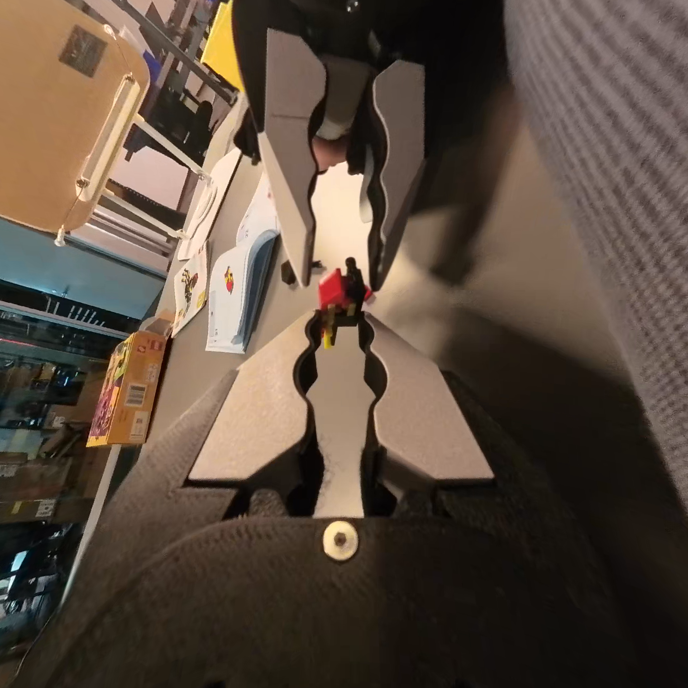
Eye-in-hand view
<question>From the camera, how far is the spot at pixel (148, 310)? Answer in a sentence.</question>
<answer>It's about 429.8 cm away.</answer>
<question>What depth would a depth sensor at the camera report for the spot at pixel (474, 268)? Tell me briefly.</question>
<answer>Looks like 14.6 cm.</answer>
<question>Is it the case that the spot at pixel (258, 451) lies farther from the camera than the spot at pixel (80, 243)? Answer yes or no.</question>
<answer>No.</answer>
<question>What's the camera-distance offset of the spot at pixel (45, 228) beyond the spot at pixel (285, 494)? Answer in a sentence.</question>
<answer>That's about 32.7 cm.</answer>
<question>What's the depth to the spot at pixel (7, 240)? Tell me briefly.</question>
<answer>310.3 cm, roughly.</answer>
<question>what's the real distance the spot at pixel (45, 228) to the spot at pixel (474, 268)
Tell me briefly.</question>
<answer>Approximately 55.8 cm.</answer>
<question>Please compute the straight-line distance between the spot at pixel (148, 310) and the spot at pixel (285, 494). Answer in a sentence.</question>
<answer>I get 515.0 cm.</answer>
